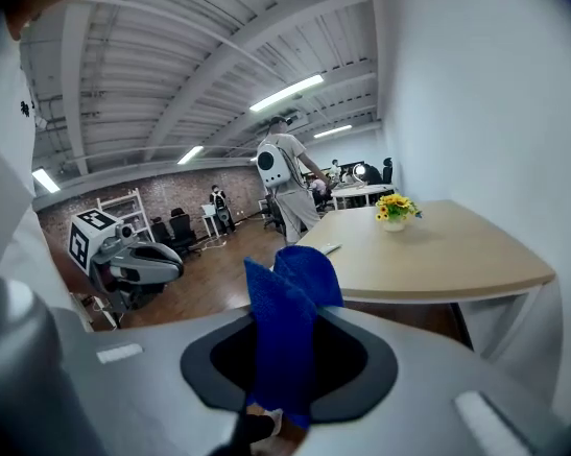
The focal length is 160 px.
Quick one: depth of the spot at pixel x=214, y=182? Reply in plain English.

The estimated depth of the spot at pixel x=214, y=182 from the camera is 516 centimeters.

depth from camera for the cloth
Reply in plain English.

Measured from the camera, the cloth is 9 centimeters away.

